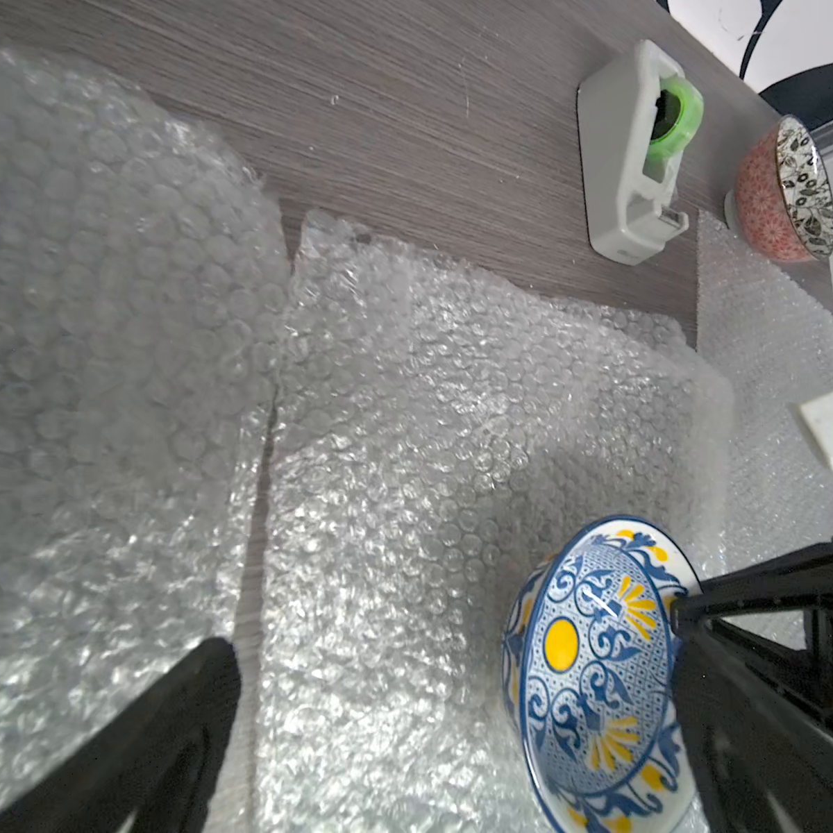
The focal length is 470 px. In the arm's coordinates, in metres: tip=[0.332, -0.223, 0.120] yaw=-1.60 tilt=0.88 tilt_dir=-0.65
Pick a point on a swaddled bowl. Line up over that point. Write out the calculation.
Swaddled bowl: at (589, 640)
Spot straight below the gripper: (291, 596)
Gap right in the image ~ 0.134 m
Gap up in the image ~ -0.028 m
Image right, in the arm's axes = (cos(yaw), sin(yaw)) = (cos(-1.60), sin(-1.60)) = (-0.029, -1.000)
Image up, in the arm's axes = (-sin(yaw), cos(yaw)) = (1.000, -0.029)
Move = gap right * image right + gap up * image up = 0.134 * (-0.029, -1.000) + (-0.028) * (1.000, -0.029) = (-0.032, -0.133) m
Goal = tip + move = (0.332, -0.223) + (-0.032, -0.133) = (0.300, -0.356) m
Length of the move = sqrt((-0.032)**2 + (-0.133)**2) = 0.137 m
Lined up to begin with (within 0.02 m)? 0.137 >= 0.02, so no
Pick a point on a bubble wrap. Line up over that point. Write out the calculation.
Bubble wrap: at (28, 250)
Spot straight below the gripper: (291, 596)
Gap right in the image ~ -0.088 m
Gap up in the image ~ 0.102 m
Image right, in the arm's axes = (cos(yaw), sin(yaw)) = (cos(-1.60), sin(-1.60)) = (-0.029, -1.000)
Image up, in the arm's axes = (-sin(yaw), cos(yaw)) = (1.000, -0.029)
Move = gap right * image right + gap up * image up = -0.088 * (-0.029, -1.000) + 0.102 * (1.000, -0.029) = (0.105, 0.085) m
Goal = tip + move = (0.332, -0.223) + (0.105, 0.085) = (0.437, -0.138) m
Length of the move = sqrt(0.105**2 + 0.085**2) = 0.135 m
Lined up to begin with (within 0.02 m)? 0.135 >= 0.02, so no
